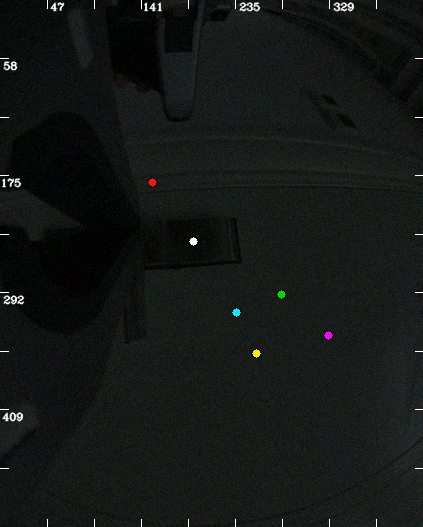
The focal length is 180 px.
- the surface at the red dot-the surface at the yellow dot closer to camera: the surface at the yellow dot
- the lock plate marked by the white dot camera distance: 9.6 in
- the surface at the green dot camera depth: 9.2 in
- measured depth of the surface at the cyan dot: 9.0 in
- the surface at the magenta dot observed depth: 8.6 in
